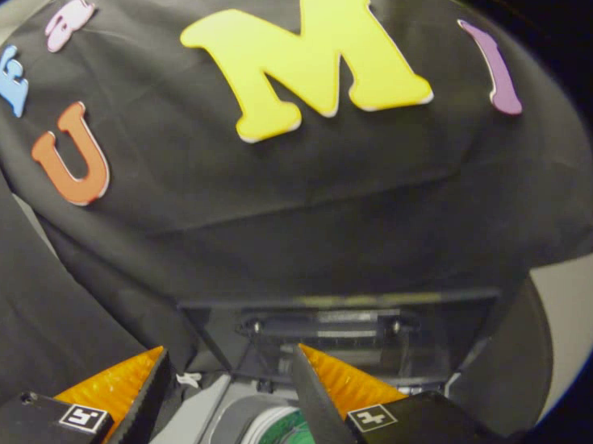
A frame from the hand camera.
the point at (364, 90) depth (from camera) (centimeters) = 39.3
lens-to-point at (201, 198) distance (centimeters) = 55.1
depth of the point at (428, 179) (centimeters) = 47.2
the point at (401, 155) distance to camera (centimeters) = 45.5
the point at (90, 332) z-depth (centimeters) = 62.9
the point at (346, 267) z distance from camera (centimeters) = 61.6
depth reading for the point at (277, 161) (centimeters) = 49.2
